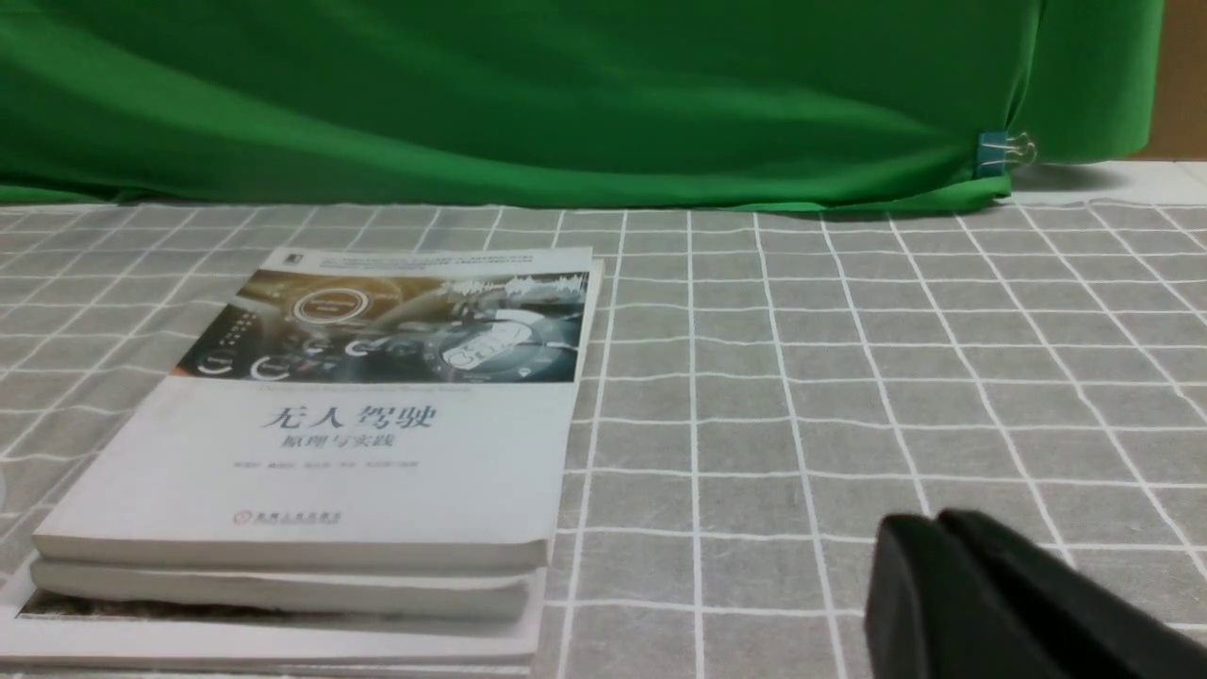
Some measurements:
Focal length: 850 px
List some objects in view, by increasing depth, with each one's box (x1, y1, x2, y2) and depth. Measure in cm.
1. white book: [31, 559, 535, 619]; 30.6 cm
2. white book: [0, 562, 545, 671]; 31.7 cm
3. white book: [34, 248, 603, 571]; 38.0 cm
4. green cloth: [1012, 0, 1164, 163]; 60.1 cm
5. green cloth: [0, 0, 1057, 210]; 61.1 cm

